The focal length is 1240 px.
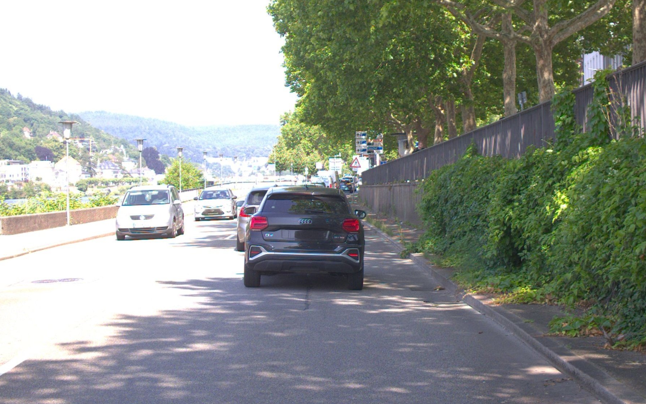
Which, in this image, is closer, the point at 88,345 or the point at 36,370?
the point at 36,370

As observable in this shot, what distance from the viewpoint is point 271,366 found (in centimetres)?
1067

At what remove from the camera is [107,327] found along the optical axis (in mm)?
13287

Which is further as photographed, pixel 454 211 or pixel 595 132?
pixel 454 211

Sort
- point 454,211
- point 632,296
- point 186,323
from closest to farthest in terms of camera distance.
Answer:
point 632,296 < point 186,323 < point 454,211

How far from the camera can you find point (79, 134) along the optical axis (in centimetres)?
5005

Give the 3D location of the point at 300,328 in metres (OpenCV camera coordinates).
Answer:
(-0.24, 1.34, 13.29)

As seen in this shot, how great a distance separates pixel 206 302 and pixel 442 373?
20.7ft

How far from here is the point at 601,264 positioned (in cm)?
1185

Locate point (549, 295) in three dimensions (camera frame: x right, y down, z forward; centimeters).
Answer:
(264, 108, 1448)

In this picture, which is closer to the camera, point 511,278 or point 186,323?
point 186,323

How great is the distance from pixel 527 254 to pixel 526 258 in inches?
14.6

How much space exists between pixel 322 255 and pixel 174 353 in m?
6.33

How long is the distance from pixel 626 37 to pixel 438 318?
32874 mm

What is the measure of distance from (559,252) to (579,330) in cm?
299

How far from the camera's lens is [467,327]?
1359 centimetres

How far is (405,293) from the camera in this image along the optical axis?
18255mm

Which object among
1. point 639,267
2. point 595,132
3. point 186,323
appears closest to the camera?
point 639,267

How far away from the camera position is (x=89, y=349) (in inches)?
455

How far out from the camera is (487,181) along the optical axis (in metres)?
21.3

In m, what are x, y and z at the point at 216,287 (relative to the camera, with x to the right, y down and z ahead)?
(-1.58, 1.27, 18.53)

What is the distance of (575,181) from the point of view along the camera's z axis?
564 inches

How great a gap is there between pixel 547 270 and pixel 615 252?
3.78 meters
